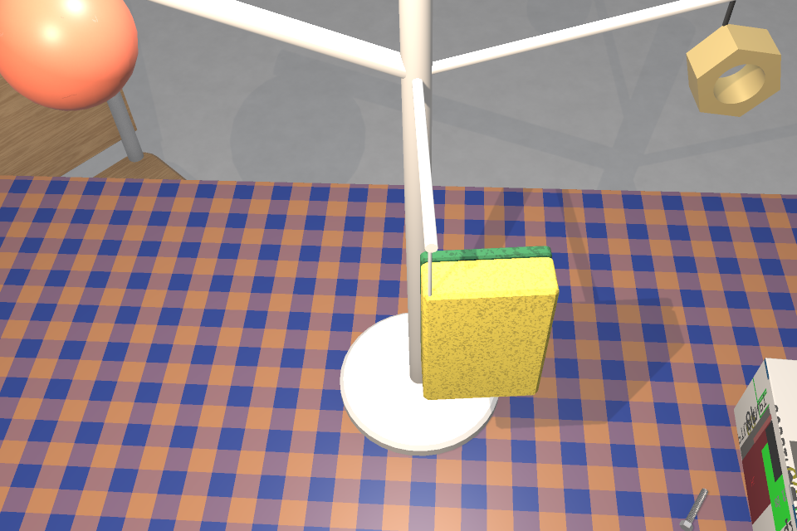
### Which is closer: the sponge seen at x=486, y=321, the bolt seen at x=693, y=511?
It's the sponge.

### Please report how much more distance separates the camera from the surface at x=439, y=422 than from the nut seen at x=727, y=56. Report lengths in centimeters.
22.9 cm, approximately.

### Estimate the distance between the camera and the surface at x=413, y=439. Report lengths in centimeters.
About 60.2 cm from the camera.

### Please compute the straight-line distance between the bolt seen at x=693, y=511 and the nut seen at x=727, y=56. Report lengths in centimeters.
That's roughly 33.5 cm.

